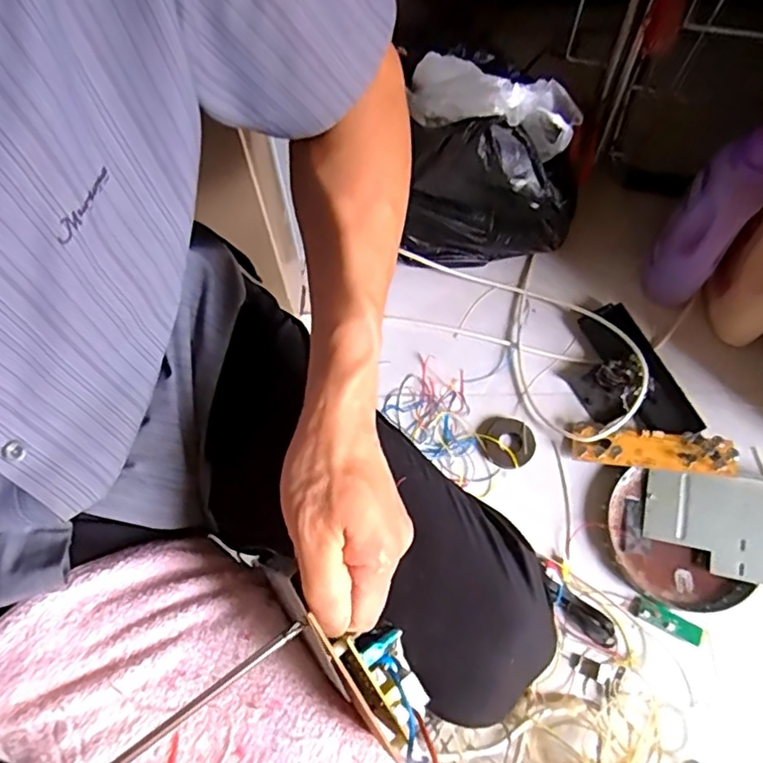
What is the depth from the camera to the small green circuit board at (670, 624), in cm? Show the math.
Edge pixels: (630, 601), (702, 638)
Real size parallel to the image plane ≈ 10.1 cm
Size in pixels = √((702 − 630)² + (638 − 601)²) = 81 px
Focal length ≈ 590 px
Distance = focal length × real size ÷ size in pixels = 590 × 10.1 ÷ 81 = 73.6 cm
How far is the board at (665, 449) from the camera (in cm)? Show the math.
Edge pixels: (569, 441), (738, 458)
Real size parallel to the image plane ≈ 22.8 cm
Size in pixels = √((738 − 569)² + (458 − 441)²) = 170 px
Distance = focal length × real size ÷ size in pixels = 590 × 22.8 ÷ 170 = 79.1 cm
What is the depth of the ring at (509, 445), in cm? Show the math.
Edge pixels: (477, 441), (535, 441)
Real size parallel to the image plane ≈ 8.1 cm
Size in pixels = 535 − 477 = 58 px
Distance = focal length × real size ÷ size in pixels = 590 × 8.1 ÷ 58 = 82.4 cm
